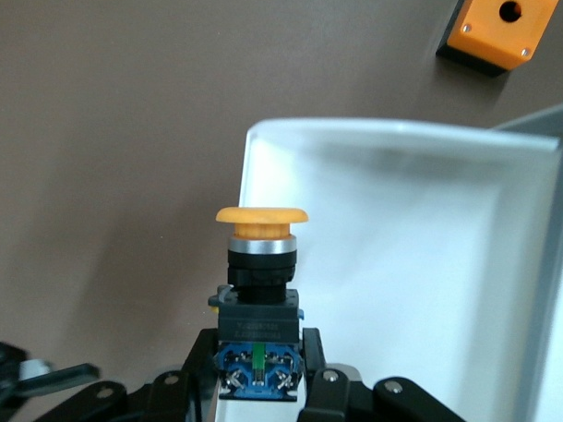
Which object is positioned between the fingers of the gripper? The push-button switch
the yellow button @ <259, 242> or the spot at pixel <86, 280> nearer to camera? yellow button @ <259, 242>
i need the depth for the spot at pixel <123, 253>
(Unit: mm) 456
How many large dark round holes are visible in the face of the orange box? One
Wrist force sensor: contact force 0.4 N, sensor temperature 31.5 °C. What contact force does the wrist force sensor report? The wrist force sensor reports a contact force of 0.4 N.
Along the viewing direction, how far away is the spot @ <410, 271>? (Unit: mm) 273
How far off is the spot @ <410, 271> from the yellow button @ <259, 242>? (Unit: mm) 172
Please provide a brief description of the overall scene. A black gripper holds a push-button switch with an orange-yellow mushroom-shaped head and a blue and black lower section. A white, open container lies beneath and to the right of it on a greyish-brown surface. Part of an orange and black box with a round hole is visible in the upper right corner.
